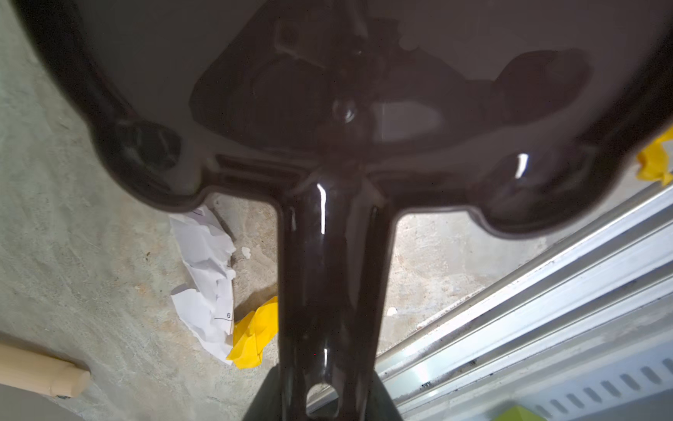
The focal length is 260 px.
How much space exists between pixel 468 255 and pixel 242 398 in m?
0.25

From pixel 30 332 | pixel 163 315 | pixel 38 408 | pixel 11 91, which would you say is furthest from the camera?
pixel 38 408

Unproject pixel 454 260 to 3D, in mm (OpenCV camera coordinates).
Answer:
(71, 30, 161)

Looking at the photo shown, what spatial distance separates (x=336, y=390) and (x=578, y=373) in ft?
0.67

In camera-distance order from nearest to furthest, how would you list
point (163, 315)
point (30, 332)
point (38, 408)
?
point (163, 315)
point (30, 332)
point (38, 408)

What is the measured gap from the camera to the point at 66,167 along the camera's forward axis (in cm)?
16.6

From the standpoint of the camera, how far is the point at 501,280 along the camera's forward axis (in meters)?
0.16

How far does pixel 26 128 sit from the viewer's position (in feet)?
0.52

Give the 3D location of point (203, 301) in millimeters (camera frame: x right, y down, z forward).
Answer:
(-93, 59, 169)

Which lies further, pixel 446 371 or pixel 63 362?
pixel 63 362

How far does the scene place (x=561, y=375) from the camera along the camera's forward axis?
0.18 meters

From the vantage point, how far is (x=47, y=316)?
0.778 feet

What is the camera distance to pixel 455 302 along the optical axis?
0.569 ft

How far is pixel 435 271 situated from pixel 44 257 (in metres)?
0.32

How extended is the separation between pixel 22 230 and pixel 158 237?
0.13 metres

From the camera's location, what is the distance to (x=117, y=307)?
0.22 meters

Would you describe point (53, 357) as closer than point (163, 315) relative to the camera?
No

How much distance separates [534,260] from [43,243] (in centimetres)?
36.3

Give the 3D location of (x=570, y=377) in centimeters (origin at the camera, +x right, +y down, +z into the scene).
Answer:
(15.9, 10.6, 18.0)

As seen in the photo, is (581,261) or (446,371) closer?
(581,261)

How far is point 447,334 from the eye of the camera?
0.18 m

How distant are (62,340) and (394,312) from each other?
0.35 meters

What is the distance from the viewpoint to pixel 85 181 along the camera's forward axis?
0.554 ft
